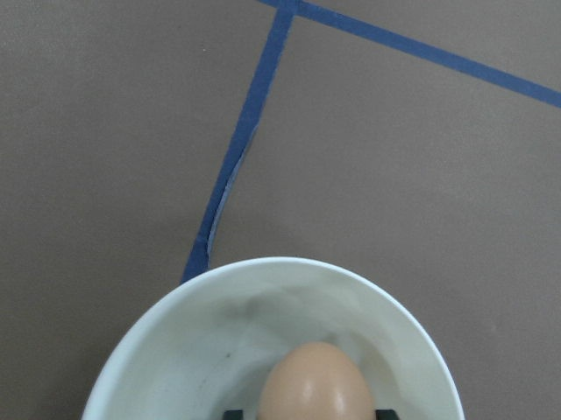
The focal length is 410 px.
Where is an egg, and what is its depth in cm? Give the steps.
Position in the image: (316, 384)
Endpoints: (266, 381), (365, 381)
Size in the image = 365 - 266 = 99 px
Real size ≈ 3.8 cm
Depth = focal length * real size / size in the image = 410 * 3.8 / 99 = 15.7 cm
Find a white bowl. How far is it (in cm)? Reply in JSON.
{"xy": [195, 359], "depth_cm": 16.8}
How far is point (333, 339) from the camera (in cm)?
17.6
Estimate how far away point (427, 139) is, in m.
0.21
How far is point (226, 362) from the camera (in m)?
0.17
